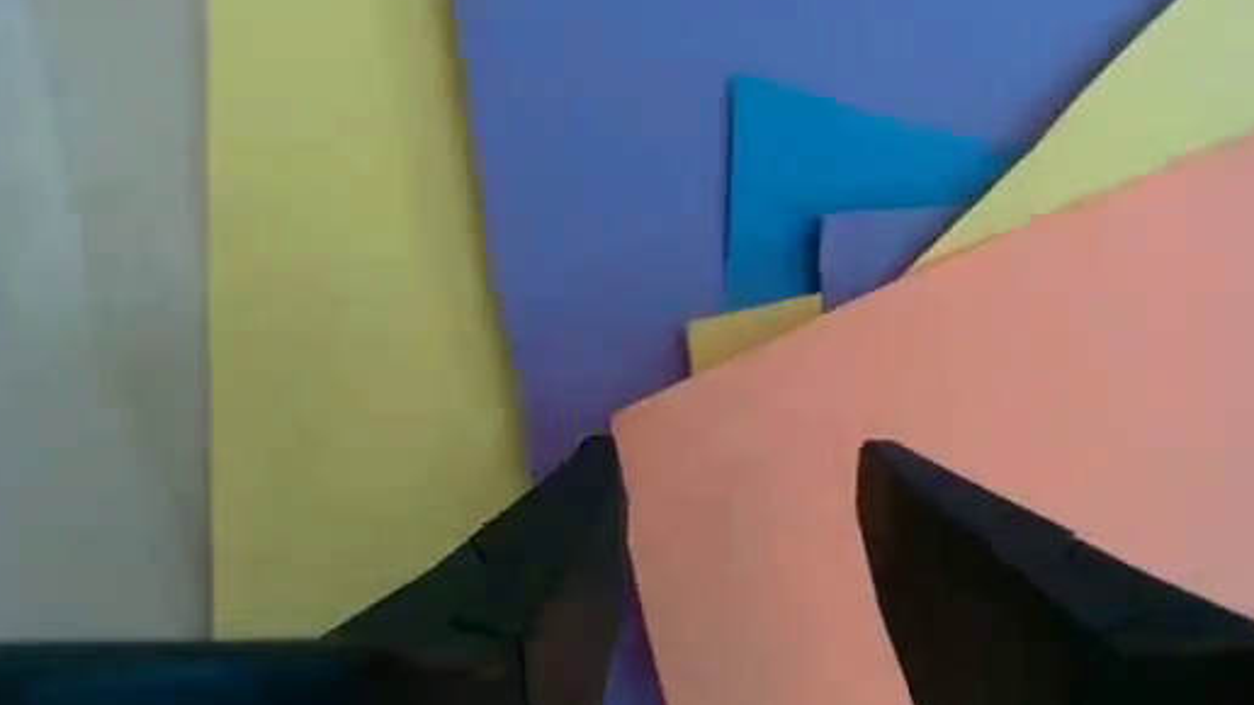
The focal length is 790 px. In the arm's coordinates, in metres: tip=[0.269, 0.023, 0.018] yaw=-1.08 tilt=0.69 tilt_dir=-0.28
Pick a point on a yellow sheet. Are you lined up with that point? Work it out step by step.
Yellow sheet: at (365, 416)
Spot straight below the gripper: (652, 469)
Gap right in the image ≈ -0.045 m
Gap up in the image ≈ 0.008 m
Image right, in the arm's axes = (cos(yaw), sin(yaw)) = (cos(-1.08), sin(-1.08)) = (0.471, -0.882)
Image up, in the arm's axes = (-sin(yaw), cos(yaw)) = (0.882, 0.471)
Move = gap right * image right + gap up * image up = -0.045 * (0.471, -0.882) + 0.008 * (0.882, 0.471) = (-0.014, 0.043) m
Target = tip + move = (0.269, 0.023) + (-0.014, 0.043) = (0.255, 0.066) m
Distance to move = sqrt((-0.014)^2 + 0.043^2) = 0.045 m
Lined up (within 0.02 m)? 0.045 >= 0.02, so no
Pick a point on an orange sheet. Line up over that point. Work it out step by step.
Orange sheet: at (1114, 361)
Spot straight below the gripper: (652, 469)
Gap right in the image ≈ 0.130 m
Gap up in the image ≈ 0.025 m
Image right, in the arm's axes = (cos(yaw), sin(yaw)) = (cos(-1.08), sin(-1.08)) = (0.471, -0.882)
Image up, in the arm's axes = (-sin(yaw), cos(yaw)) = (0.882, 0.471)
Move = gap right * image right + gap up * image up = 0.130 * (0.471, -0.882) + 0.025 * (0.882, 0.471) = (0.083, -0.103) m
Target = tip + move = (0.269, 0.023) + (0.083, -0.103) = (0.352, -0.080) m
Distance to move = sqrt(0.083^2 + (-0.103)^2) = 0.132 m
Lined up before the move (within 0.02 m)? 0.132 >= 0.02, so no
